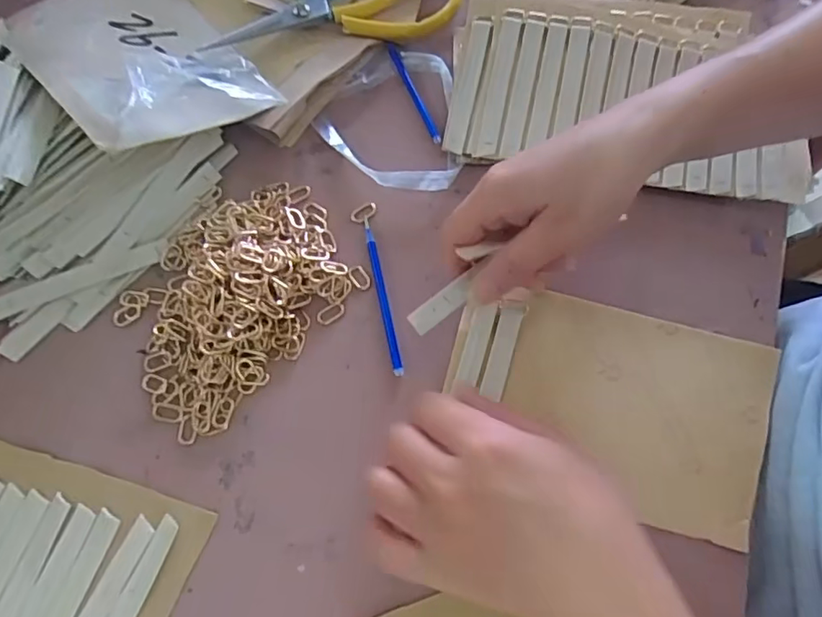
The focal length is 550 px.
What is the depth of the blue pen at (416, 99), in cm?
40.2
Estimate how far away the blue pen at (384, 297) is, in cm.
34.4
